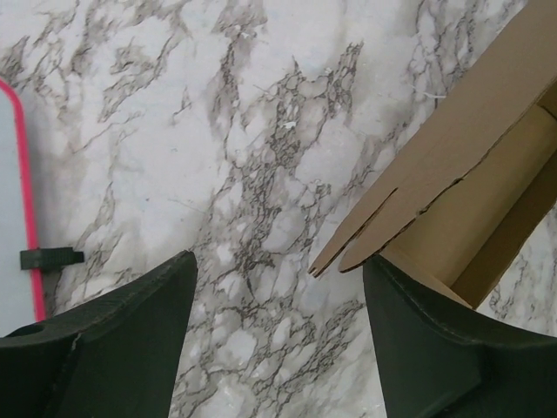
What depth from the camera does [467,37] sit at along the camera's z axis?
0.302 m

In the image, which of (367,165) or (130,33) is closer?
(367,165)

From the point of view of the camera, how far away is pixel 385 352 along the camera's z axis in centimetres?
11.6

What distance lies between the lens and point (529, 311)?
267 millimetres

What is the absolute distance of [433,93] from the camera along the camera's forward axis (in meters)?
0.296

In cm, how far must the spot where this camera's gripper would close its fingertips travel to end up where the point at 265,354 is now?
15.1

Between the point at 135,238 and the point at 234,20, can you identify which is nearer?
the point at 135,238

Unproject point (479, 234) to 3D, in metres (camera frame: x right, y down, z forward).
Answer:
(0.153, 0.019, 0.277)

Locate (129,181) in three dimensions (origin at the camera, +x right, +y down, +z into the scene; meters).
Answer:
(-0.116, -0.021, 0.299)

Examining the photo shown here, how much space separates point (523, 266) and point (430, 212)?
0.080 metres

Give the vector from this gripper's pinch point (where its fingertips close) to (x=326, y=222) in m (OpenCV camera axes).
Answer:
(0.037, -0.010, 0.137)

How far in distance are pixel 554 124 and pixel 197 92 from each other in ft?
0.938

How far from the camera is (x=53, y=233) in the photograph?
0.972ft

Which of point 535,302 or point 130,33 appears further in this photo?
point 130,33

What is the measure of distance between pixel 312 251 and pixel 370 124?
0.361 ft

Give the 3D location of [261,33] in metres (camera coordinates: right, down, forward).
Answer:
(-0.014, -0.144, 0.312)

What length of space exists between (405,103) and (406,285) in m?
0.228

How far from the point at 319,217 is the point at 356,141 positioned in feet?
0.218

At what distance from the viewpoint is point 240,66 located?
30.9 centimetres

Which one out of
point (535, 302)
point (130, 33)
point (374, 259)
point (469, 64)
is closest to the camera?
point (374, 259)

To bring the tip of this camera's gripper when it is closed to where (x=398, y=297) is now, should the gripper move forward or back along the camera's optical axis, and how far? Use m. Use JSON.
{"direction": "back", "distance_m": 0.051}

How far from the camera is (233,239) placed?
288mm

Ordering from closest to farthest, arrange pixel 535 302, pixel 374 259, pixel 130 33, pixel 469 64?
pixel 374 259
pixel 535 302
pixel 469 64
pixel 130 33

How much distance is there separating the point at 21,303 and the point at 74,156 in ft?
0.380

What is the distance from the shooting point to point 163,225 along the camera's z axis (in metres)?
0.292

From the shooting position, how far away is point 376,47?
30.5 cm

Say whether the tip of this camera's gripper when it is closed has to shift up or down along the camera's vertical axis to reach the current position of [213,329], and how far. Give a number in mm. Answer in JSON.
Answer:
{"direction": "down", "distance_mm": 68}
